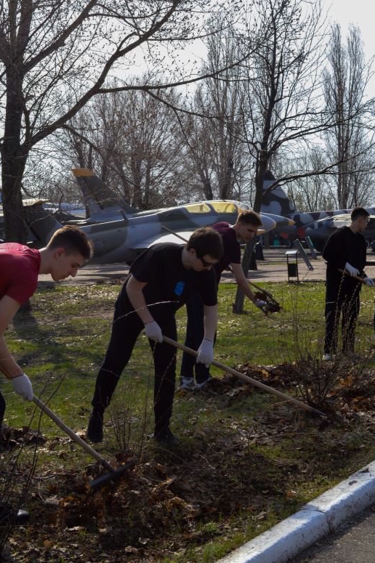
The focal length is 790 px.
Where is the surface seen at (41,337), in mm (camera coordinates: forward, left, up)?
(12501, 2299, -879)

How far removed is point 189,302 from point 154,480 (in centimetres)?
319

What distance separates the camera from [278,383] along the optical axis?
285 inches

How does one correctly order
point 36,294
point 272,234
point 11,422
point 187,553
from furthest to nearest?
point 272,234 > point 36,294 > point 11,422 > point 187,553

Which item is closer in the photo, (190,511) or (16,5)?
(190,511)

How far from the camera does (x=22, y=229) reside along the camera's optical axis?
14.7 metres

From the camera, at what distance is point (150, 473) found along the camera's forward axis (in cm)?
482

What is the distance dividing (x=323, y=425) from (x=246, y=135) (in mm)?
9690

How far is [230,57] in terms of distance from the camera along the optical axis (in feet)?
54.5

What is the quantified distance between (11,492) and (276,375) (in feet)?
12.3

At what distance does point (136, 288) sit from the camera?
5.37m

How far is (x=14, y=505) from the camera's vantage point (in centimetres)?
408

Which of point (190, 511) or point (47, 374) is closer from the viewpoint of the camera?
point (190, 511)

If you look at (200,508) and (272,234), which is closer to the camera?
(200,508)

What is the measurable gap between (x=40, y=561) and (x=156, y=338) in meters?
1.87

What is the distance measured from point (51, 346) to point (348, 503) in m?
7.44

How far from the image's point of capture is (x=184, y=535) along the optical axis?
4197mm

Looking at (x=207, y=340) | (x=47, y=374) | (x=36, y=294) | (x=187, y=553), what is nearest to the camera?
(x=187, y=553)

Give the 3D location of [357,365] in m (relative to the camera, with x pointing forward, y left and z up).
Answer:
(7.04, -1.51, -0.74)

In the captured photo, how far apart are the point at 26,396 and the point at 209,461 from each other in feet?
4.75

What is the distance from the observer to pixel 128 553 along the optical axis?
3981mm

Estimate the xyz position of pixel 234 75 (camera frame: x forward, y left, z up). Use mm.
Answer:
(14692, -887, 3892)

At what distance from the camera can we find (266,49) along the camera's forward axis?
14.2 meters
